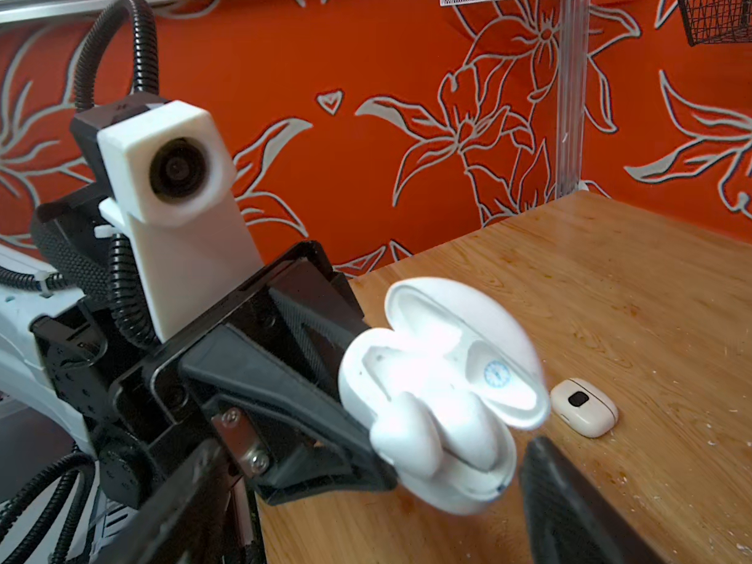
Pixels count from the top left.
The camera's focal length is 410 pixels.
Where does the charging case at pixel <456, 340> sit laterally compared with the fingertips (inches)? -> To line the gripper up with the charging case at pixel <456, 340>, it needs to move 0.9 in to the right.
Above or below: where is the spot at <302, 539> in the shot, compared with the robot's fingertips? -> In the shot, the spot at <302, 539> is below the robot's fingertips.
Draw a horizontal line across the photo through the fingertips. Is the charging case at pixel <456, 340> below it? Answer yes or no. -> No.
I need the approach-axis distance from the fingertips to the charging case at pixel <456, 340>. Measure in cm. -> The fingertips would draw even with the charging case at pixel <456, 340> after a forward move of 2.2 cm.
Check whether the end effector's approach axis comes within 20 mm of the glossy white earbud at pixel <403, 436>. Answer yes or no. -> yes
